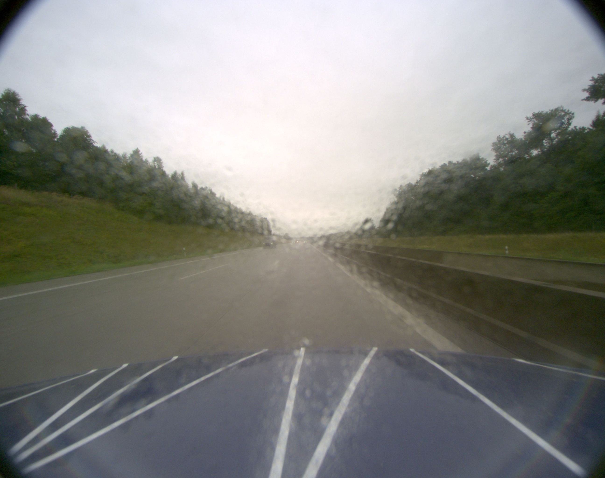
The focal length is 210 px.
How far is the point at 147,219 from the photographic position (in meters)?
32.3

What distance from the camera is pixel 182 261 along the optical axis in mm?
19000

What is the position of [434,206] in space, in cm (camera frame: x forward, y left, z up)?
(6313, -3875, 1037)

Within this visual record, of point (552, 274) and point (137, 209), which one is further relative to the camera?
point (137, 209)

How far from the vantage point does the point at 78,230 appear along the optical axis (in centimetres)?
1964

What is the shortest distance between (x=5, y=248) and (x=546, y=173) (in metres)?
63.9

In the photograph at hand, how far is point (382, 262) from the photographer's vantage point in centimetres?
755

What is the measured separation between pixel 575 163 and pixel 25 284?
181ft

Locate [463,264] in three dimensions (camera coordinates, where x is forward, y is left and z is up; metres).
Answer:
(7.61, -5.73, -0.81)

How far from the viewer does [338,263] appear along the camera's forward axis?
546 inches

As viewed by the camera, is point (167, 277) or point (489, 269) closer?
point (489, 269)

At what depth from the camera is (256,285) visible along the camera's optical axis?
7812mm

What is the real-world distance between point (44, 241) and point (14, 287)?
9.61m

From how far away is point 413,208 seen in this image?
79896 millimetres

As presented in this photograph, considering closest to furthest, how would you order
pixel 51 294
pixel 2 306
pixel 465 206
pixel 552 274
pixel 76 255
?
1. pixel 552 274
2. pixel 2 306
3. pixel 51 294
4. pixel 76 255
5. pixel 465 206

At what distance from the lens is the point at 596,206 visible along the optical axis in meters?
27.4

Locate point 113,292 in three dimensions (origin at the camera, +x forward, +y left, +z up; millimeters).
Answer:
(7475, 6687, -1791)

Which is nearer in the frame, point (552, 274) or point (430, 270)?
point (552, 274)

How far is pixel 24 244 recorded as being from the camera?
1397cm

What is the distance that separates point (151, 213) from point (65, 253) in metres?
19.7

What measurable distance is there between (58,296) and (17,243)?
1272 cm

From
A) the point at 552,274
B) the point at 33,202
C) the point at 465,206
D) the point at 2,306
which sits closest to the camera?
the point at 552,274

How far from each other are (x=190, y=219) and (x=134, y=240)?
2318 centimetres
